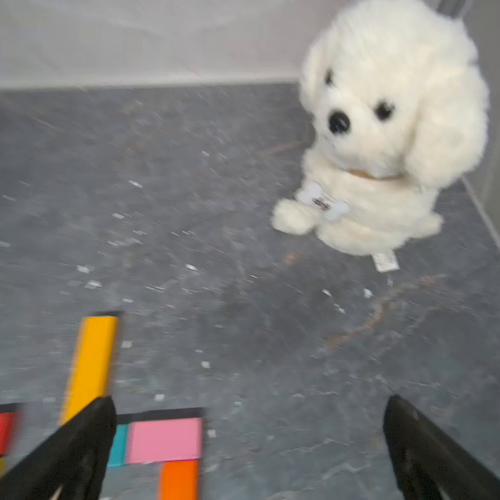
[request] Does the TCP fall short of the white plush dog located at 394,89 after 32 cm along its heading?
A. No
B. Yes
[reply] A
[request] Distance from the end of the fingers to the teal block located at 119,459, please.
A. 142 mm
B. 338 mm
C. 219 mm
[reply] C
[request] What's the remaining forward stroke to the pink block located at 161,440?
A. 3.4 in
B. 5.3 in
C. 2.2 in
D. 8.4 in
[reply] A
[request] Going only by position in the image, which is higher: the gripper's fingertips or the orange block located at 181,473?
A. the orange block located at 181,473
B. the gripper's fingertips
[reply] B
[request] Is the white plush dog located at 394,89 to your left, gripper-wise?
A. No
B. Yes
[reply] A
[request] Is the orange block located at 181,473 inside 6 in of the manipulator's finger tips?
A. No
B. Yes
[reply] A
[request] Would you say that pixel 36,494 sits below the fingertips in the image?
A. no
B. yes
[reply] B
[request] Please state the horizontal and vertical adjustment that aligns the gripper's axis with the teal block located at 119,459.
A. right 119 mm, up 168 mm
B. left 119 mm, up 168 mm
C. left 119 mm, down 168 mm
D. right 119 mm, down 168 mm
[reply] C
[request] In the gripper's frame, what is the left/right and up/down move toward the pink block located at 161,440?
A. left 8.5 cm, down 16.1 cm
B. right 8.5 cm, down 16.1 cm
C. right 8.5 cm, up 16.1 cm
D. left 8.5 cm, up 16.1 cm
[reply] A
